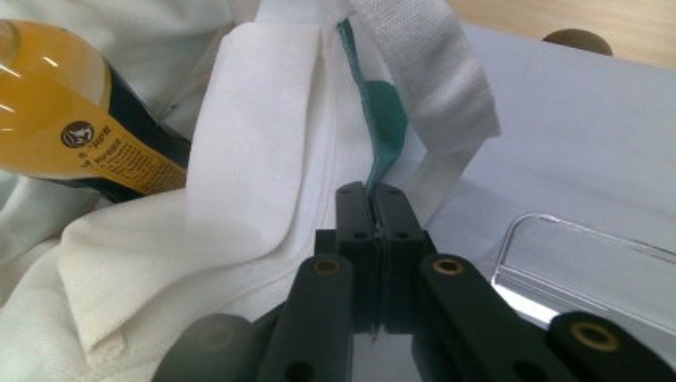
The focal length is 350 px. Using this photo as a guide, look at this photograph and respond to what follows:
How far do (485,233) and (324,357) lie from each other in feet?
0.57

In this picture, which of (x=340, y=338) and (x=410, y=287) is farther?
(x=410, y=287)

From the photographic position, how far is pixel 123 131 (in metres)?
0.15

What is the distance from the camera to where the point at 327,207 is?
146 millimetres

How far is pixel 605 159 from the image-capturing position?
205mm

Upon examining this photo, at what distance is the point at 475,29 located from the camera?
10.17 inches

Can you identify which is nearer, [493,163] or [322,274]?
[322,274]

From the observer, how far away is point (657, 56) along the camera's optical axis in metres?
0.25

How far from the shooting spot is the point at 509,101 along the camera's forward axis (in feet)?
0.76

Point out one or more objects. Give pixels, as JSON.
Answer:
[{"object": "white strap", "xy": [447, 72]}]

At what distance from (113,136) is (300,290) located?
123mm

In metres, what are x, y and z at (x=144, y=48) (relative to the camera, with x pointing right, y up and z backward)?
(-0.111, 0.082, -0.199)

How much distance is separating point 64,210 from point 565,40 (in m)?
0.36

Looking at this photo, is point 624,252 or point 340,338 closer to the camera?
point 340,338

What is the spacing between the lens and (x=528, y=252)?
0.19m

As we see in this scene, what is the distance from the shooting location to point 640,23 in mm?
258

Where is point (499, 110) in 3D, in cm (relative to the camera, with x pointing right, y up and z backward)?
(10.8, 5.3, -23.0)

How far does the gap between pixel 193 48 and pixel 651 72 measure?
29.2cm
